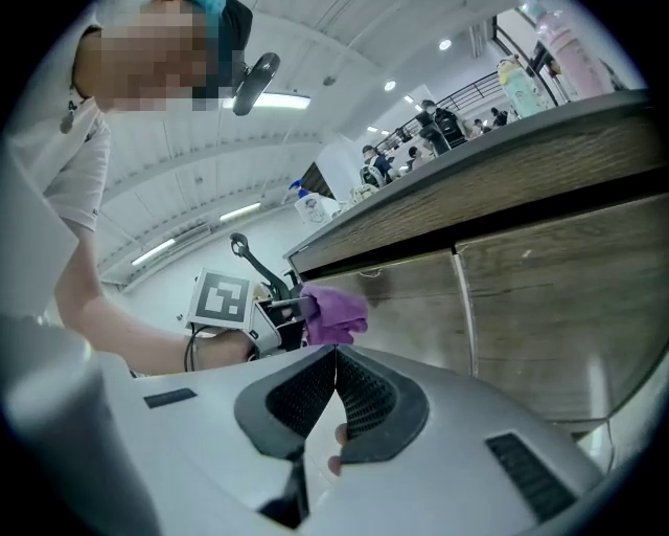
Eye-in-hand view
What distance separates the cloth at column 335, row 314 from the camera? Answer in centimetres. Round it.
I'd say 23 centimetres.
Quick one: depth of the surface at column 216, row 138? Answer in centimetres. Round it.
159 centimetres.
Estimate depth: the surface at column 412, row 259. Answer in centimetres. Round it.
The depth is 19 centimetres.
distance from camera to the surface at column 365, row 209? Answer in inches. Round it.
Depth: 8 inches.
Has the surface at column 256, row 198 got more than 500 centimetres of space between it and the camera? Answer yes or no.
No.
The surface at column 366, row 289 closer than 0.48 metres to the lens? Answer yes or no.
Yes.
